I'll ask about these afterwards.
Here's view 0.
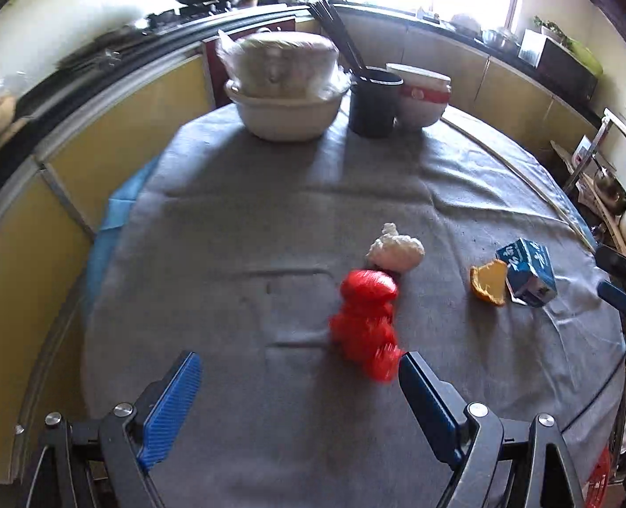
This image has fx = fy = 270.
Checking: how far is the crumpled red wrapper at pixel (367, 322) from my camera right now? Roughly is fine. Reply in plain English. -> Seen from the camera, the crumpled red wrapper at pixel (367, 322) lies at a depth of 8in.
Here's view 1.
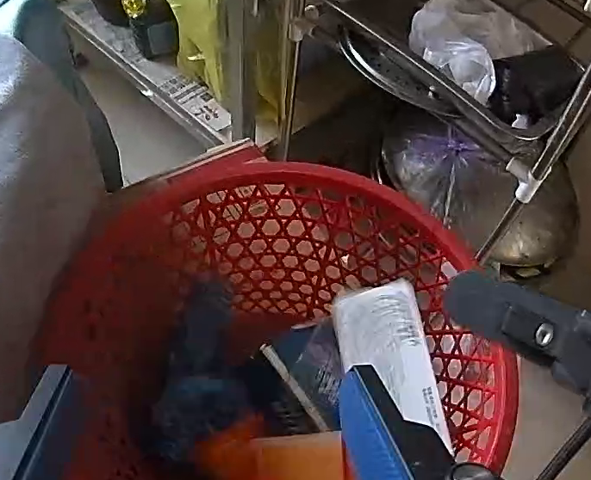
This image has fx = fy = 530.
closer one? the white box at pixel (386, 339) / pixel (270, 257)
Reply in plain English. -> Between the white box at pixel (386, 339) and pixel (270, 257), the one that comes first in depth is the white box at pixel (386, 339).
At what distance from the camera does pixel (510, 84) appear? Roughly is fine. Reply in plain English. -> The distance between the lens and pixel (510, 84) is 18in.
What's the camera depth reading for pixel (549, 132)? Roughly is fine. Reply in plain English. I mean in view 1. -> From where the picture was taken, pixel (549, 132) is about 18in away.
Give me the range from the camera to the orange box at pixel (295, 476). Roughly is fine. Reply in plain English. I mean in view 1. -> Relative to the camera, the orange box at pixel (295, 476) sits at a depth of 11in.
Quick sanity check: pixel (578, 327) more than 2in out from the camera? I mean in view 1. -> yes
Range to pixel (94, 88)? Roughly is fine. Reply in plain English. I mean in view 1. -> From the lens, pixel (94, 88) is about 44in away.
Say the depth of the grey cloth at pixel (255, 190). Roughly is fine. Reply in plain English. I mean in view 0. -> The camera's distance to the grey cloth at pixel (255, 190) comes out to 13in.
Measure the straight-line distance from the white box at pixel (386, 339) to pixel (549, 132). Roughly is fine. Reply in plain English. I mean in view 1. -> The direct distance between the white box at pixel (386, 339) and pixel (549, 132) works out to 12in.
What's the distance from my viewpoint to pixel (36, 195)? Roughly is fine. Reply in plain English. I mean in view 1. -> The picture puts pixel (36, 195) at a depth of 9in.
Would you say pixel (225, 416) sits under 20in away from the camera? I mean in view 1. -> yes
